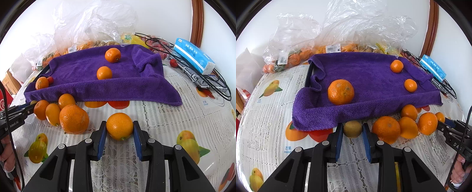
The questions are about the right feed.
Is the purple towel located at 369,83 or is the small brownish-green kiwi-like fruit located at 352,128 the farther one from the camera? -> The purple towel.
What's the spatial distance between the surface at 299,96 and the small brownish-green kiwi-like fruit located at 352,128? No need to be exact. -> Approximately 9 centimeters.
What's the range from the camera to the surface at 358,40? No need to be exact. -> Approximately 29 centimeters.
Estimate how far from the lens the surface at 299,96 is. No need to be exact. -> Approximately 11 centimeters.
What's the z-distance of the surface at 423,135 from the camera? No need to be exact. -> Approximately 13 centimeters.
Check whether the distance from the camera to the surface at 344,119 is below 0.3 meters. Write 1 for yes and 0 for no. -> 1
